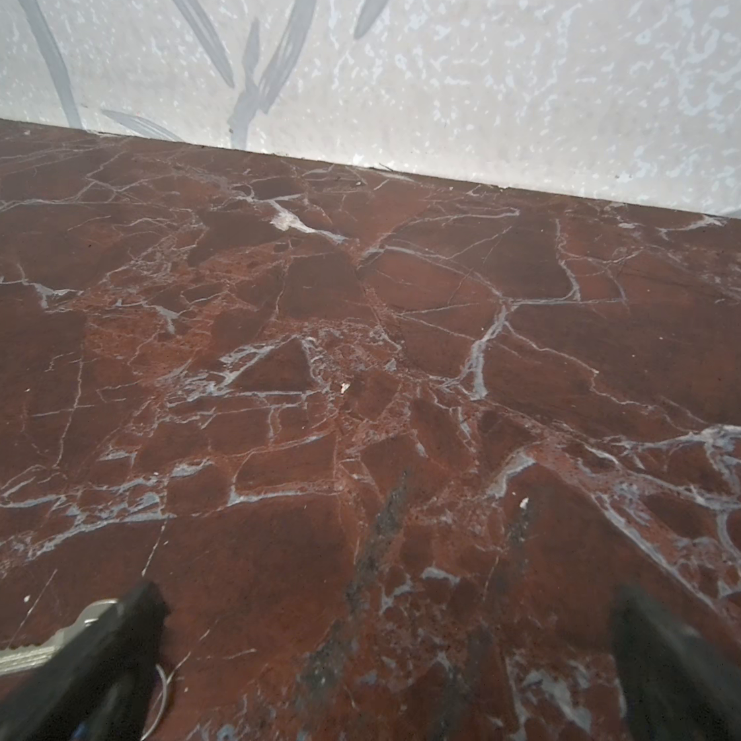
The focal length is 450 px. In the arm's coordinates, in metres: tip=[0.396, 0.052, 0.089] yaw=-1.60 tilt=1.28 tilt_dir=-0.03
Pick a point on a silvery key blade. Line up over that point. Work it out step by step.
Silvery key blade: pixel (37, 649)
Going straight down, the gripper lands at: (374, 695)
Gap right in the picture ≈ -0.119 m
Gap up in the picture ≈ 0.013 m
Picture right, in the arm's axes = (cos(yaw), sin(yaw)) = (cos(-1.60), sin(-1.60)) = (-0.029, -1.000)
Picture up, in the arm's axes = (-sin(yaw), cos(yaw)) = (1.000, -0.029)
Move = gap right × picture right + gap up × picture up = -0.119 × (-0.029, -1.000) + 0.013 × (1.000, -0.029) = (0.016, 0.119) m
New position = tip + move = (0.396, 0.052) + (0.016, 0.119) = (0.412, 0.171) m
Length of the move = √(0.016² + 0.119²) = 0.120 m
Lined up to begin with (within 0.02 m)? 0.120 ≥ 0.02, so no
